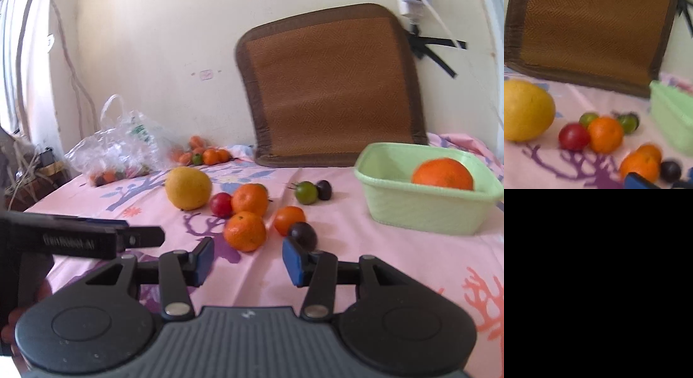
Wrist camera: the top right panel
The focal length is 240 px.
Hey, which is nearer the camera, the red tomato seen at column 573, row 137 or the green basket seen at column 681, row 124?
the red tomato

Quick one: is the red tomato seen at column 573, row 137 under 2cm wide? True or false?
false

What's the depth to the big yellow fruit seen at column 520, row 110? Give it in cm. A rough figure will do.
roughly 21cm

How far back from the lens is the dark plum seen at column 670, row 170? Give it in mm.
roughly 244mm

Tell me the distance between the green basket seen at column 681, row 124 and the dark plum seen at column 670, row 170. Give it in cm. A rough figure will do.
roughly 9cm

